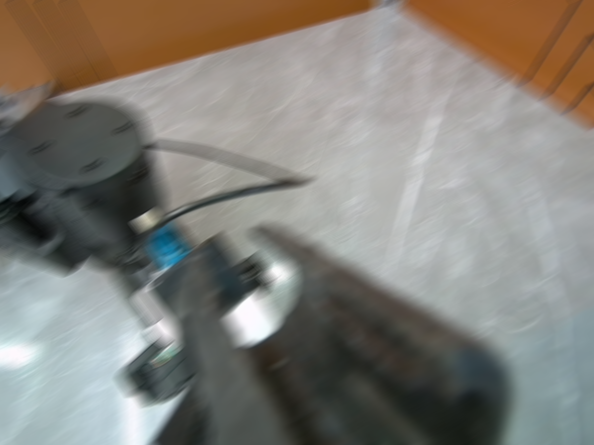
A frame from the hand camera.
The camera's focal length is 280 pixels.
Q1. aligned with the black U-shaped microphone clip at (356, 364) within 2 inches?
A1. no

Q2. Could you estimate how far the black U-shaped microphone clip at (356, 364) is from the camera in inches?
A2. 5.9 inches

